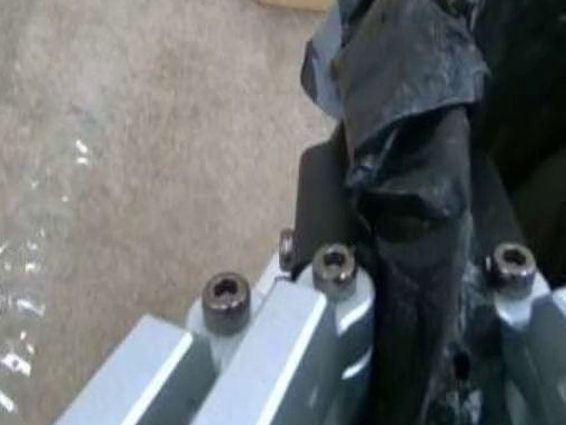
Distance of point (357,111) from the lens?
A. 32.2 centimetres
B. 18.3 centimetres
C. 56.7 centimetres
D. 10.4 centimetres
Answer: D
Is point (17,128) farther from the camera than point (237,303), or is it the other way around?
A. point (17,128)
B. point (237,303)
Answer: A
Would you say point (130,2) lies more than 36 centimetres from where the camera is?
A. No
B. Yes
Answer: B
